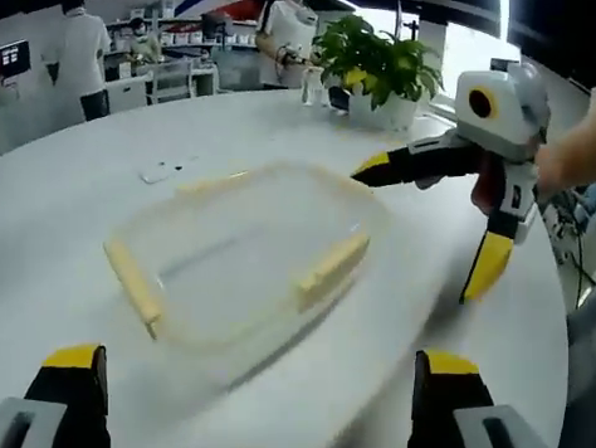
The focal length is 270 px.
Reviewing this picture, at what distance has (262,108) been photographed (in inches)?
29.85

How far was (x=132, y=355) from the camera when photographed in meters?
0.135

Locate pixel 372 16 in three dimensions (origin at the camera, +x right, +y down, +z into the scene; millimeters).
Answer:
(1787, -4432, 4319)

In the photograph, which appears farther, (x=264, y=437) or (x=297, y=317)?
(x=297, y=317)

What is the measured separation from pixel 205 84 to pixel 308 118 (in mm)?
2544

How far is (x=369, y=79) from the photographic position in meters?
0.572

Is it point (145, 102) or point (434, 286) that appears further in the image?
point (145, 102)

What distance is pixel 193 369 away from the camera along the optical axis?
14.0 cm

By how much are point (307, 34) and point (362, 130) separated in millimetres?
1146

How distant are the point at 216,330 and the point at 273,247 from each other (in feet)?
0.334

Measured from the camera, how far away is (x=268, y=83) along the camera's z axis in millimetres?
1525

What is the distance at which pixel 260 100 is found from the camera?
90.0 centimetres

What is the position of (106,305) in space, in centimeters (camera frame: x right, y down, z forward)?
(-14.6, 6.3, 16.0)

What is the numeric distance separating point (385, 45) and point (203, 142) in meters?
0.511

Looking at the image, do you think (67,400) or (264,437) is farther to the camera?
(264,437)

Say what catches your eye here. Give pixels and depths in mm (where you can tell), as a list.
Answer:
- potted plant [375,54]: 554 mm
- container [243,263]: 225 mm
- white table [16,271]

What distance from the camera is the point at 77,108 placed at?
50.31 inches

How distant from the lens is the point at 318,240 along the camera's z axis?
26.6 centimetres
